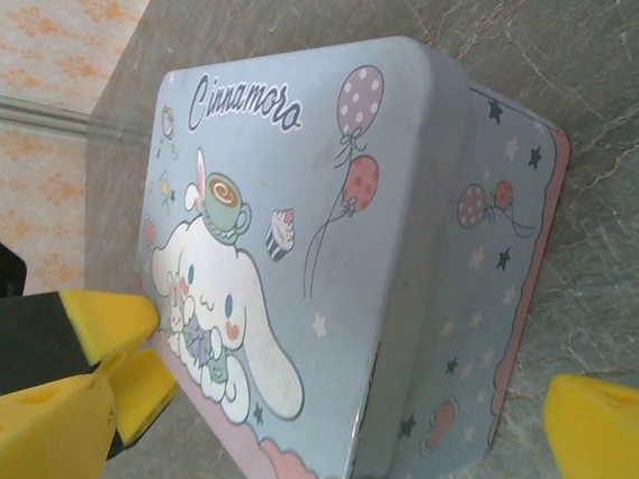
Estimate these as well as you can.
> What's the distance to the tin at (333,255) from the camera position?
It's roughly 10.8 cm from the lens.
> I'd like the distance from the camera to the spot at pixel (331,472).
That's 10.5 cm.
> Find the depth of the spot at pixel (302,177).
12.0 cm from the camera.
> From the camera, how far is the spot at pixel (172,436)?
Looks like 37.2 cm.
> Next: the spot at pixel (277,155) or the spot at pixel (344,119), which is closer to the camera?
The spot at pixel (344,119) sits closer.
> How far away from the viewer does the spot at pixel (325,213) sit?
Estimated at 11.1 cm.
